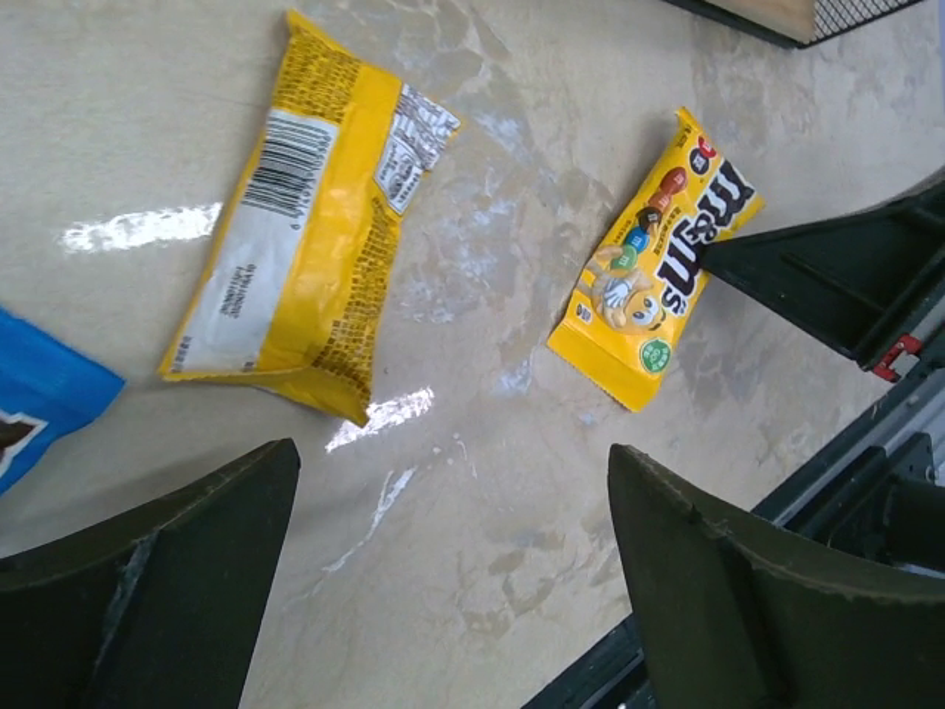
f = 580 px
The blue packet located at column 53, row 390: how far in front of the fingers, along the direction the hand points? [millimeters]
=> 10 mm
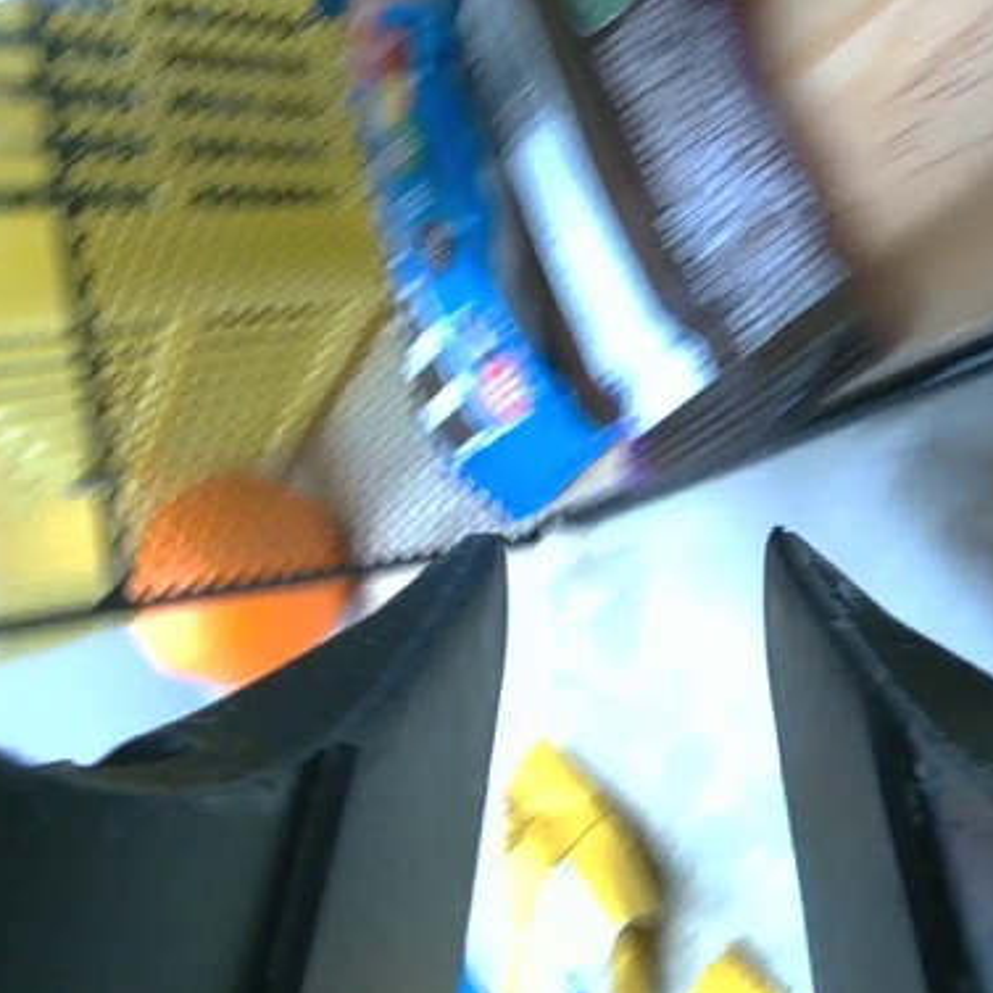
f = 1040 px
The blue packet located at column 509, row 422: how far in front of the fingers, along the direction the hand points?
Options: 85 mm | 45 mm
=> 45 mm
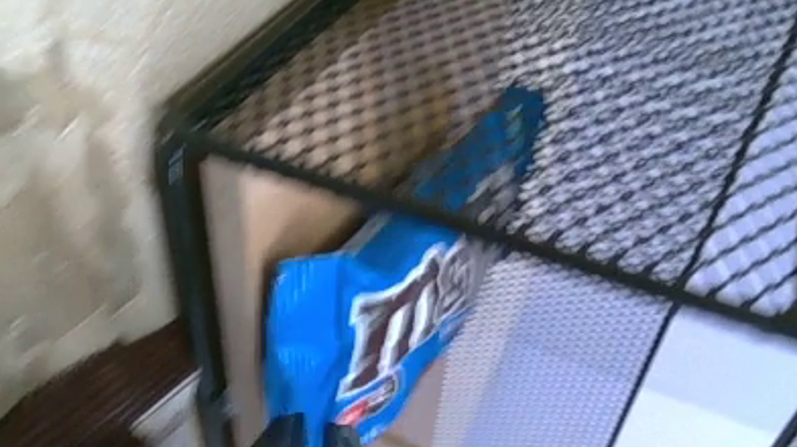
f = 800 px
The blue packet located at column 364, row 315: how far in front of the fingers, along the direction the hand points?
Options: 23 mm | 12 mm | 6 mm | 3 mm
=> 23 mm
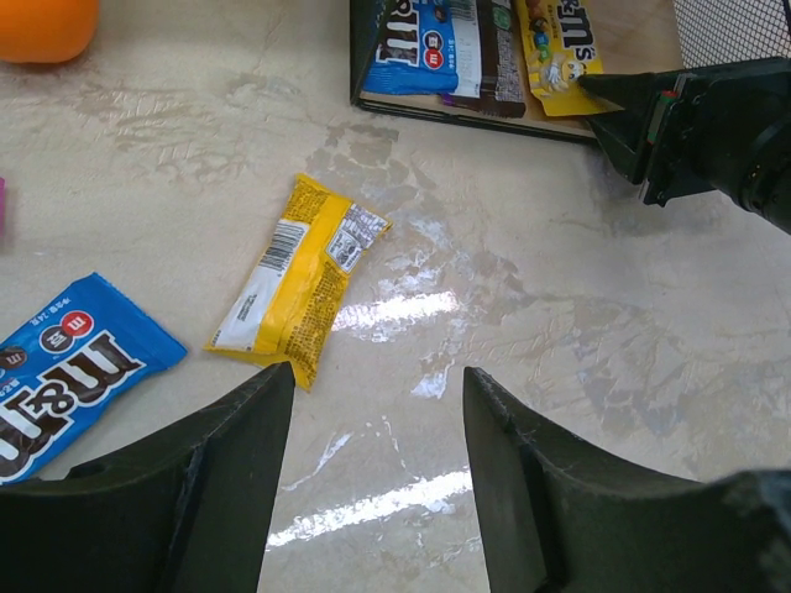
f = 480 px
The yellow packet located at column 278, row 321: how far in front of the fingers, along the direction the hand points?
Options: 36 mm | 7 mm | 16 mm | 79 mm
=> 79 mm
